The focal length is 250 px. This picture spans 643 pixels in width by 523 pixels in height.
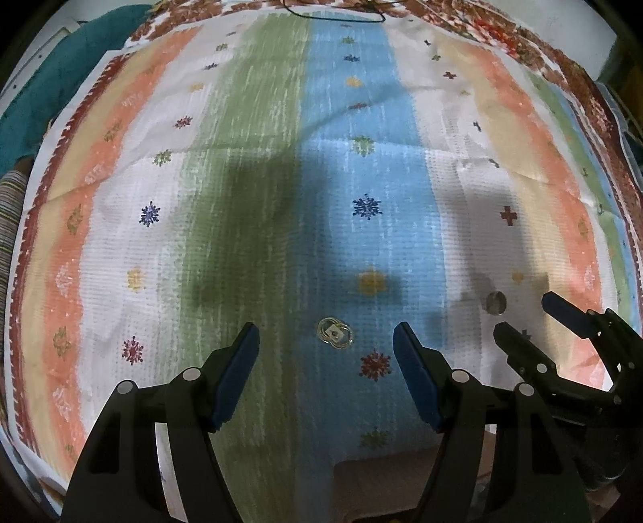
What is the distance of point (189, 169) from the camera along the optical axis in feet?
0.602

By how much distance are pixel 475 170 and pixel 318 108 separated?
16.5 centimetres

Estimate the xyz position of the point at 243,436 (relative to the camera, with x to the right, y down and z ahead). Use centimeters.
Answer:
(-5.6, 11.6, 13.2)

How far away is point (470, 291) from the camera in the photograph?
171mm

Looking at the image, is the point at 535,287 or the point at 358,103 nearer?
the point at 535,287

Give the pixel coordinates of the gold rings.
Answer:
[334, 332]

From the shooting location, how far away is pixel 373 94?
21.8 cm

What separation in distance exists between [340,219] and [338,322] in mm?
75

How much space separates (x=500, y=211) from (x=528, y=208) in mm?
51

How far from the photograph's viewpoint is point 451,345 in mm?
161

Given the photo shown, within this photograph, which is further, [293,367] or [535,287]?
[535,287]

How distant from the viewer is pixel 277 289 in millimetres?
165

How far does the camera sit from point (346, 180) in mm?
189

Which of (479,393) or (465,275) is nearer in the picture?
(479,393)

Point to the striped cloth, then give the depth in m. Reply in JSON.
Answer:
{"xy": [249, 193], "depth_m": 0.183}

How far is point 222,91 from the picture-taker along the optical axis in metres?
0.212

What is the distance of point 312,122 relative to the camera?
203 millimetres

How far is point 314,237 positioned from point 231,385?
120 millimetres

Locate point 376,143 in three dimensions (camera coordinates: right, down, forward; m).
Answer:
(0.045, -0.108, 0.198)
